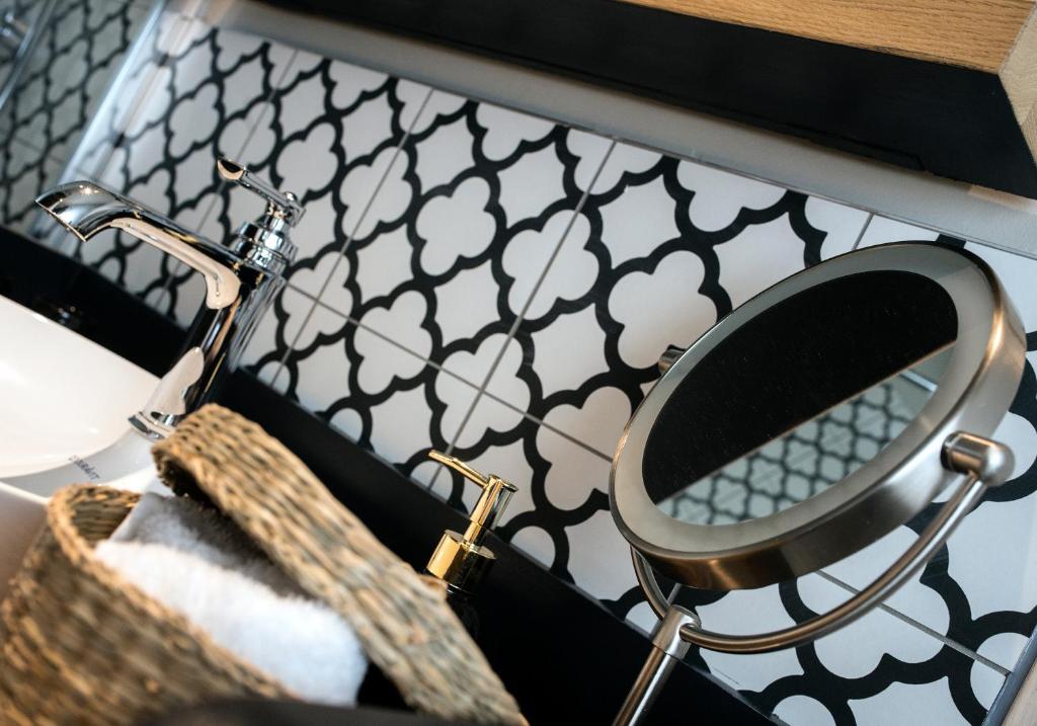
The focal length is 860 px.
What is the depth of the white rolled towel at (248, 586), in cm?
31.6
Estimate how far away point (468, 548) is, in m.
0.626
